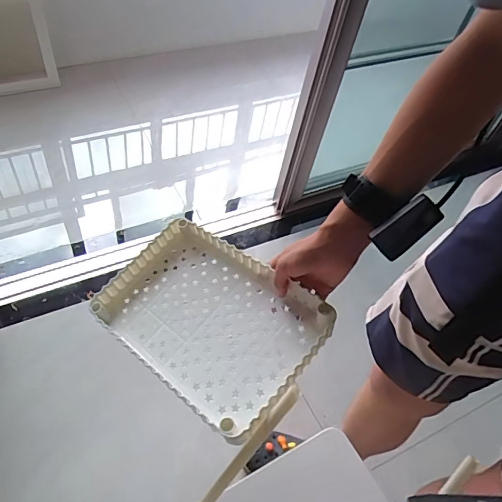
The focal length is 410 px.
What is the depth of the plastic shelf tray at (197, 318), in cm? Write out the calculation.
Edge pixels: (142, 251), (292, 385)
Actual size: about 27.0 cm
Size in pixels = sqrt((292 - 142)^2 + (385 - 251)^2) = 201 px
Depth = focal length * actual size / size in pixels = 410 * 27.0 / 201 = 55.1 cm
